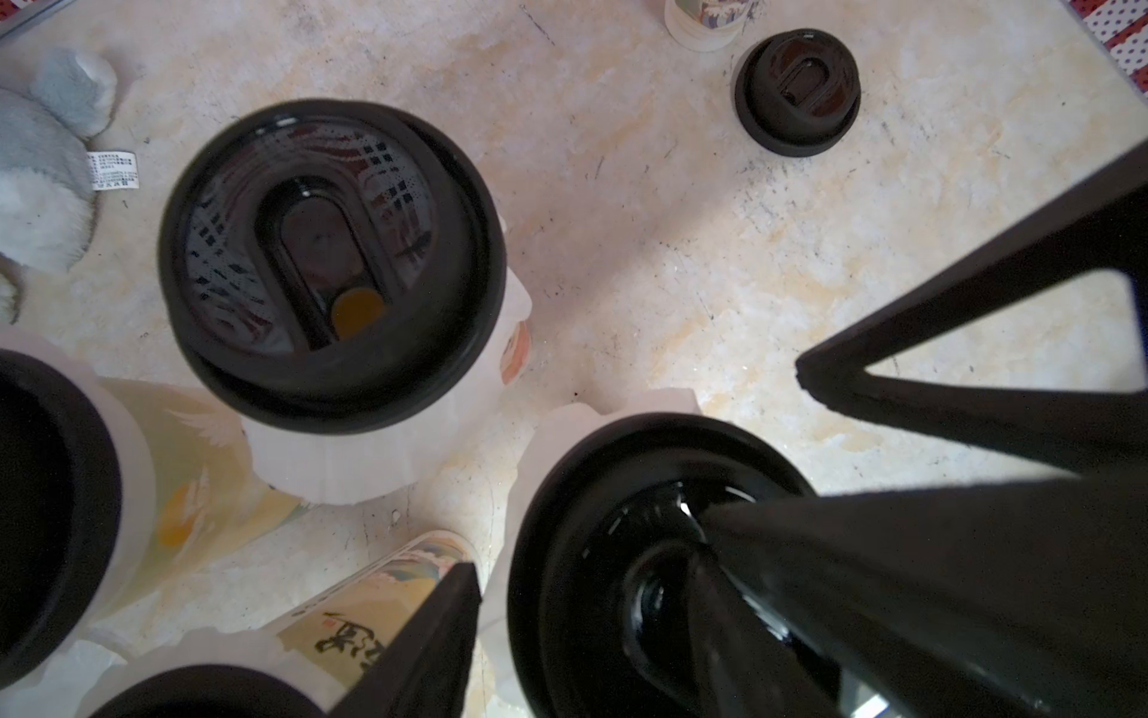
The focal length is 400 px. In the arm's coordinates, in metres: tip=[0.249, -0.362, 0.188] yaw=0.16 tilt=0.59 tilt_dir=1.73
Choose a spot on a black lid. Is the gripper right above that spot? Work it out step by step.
Black lid: at (799, 81)
Going straight down, the gripper lands at: (580, 582)
Error right in the image ≈ 0.159 m
Error up in the image ≈ 0.256 m
Image right, in the arm's axes = (cos(yaw), sin(yaw)) = (cos(0.16), sin(0.16)) = (0.987, 0.159)
Image up, in the arm's axes = (-sin(yaw), cos(yaw)) = (-0.159, 0.987)
Move = error right × image right + error up × image up = 0.159 × (0.987, 0.159) + 0.256 × (-0.159, 0.987) = (0.116, 0.278) m
Target = tip + move = (0.249, -0.362) + (0.116, 0.278) = (0.365, -0.084) m
Length of the move = √(0.116² + 0.278²) = 0.301 m
Lined up (within 0.02 m)? 0.301 ≥ 0.02, so no
